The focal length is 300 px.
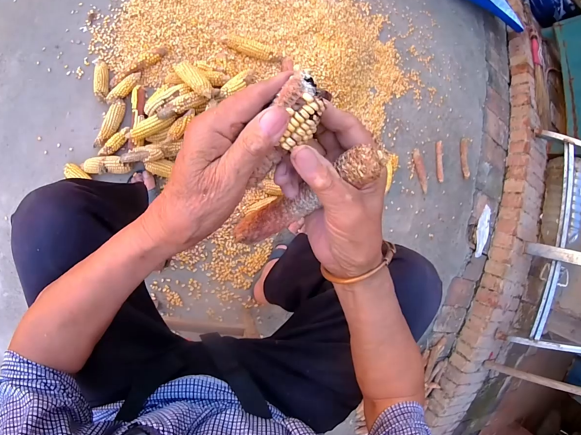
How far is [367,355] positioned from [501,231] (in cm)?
100.2

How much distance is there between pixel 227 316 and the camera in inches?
30.41

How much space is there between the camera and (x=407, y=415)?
0.903 feet

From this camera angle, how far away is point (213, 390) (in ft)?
1.080

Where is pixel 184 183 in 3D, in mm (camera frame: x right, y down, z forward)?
(-64, -21, 175)

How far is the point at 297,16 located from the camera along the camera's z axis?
28.03 inches

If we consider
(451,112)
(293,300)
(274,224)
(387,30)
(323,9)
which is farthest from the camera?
(451,112)

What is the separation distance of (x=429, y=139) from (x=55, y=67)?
1.126 meters

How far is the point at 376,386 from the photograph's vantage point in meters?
0.311

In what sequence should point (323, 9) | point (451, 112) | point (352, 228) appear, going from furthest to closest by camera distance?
point (451, 112)
point (323, 9)
point (352, 228)

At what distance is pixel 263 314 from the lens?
0.806m

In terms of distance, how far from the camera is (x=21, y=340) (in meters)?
0.177

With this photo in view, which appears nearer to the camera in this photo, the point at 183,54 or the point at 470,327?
the point at 183,54

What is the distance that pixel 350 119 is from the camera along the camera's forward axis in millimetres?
209

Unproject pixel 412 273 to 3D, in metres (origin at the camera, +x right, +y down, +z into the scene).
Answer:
(0.157, 0.070, 0.360)

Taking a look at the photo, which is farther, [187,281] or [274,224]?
[187,281]

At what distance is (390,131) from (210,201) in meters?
0.786

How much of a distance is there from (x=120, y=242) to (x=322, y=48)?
2.412 feet

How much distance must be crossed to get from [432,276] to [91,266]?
0.379m

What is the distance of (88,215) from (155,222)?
0.461ft

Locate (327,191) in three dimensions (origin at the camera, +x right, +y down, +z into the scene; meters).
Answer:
(0.025, -0.017, 0.199)

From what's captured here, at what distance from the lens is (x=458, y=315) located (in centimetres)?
102.6
